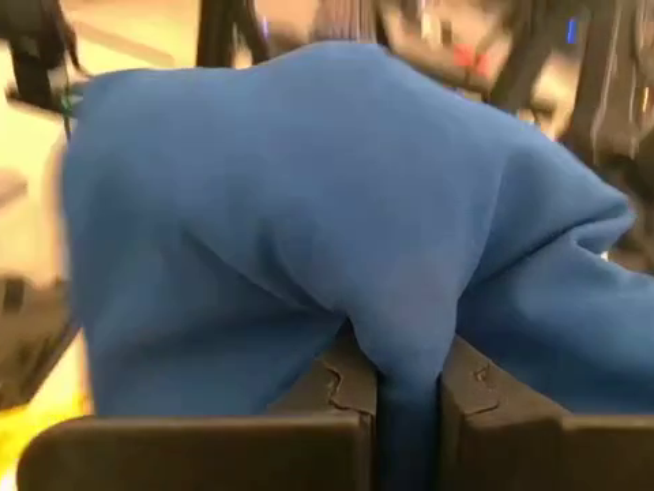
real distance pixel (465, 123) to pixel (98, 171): 0.08 m
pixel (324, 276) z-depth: 0.08 m
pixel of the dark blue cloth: (327, 217)
